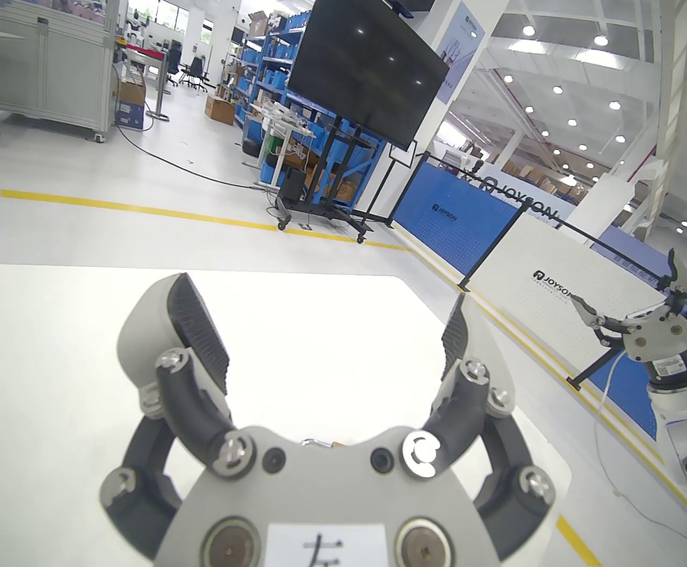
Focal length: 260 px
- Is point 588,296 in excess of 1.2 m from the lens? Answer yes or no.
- Yes
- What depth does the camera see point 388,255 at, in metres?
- About 2.895 m from the camera.
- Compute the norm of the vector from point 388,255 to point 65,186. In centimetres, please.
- Estimated: 271.6 cm.
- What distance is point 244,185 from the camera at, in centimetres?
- About 278.5 cm.
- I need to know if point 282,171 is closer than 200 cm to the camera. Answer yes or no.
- No
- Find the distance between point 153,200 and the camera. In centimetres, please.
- Point 153,200 sits about 181.6 cm away.
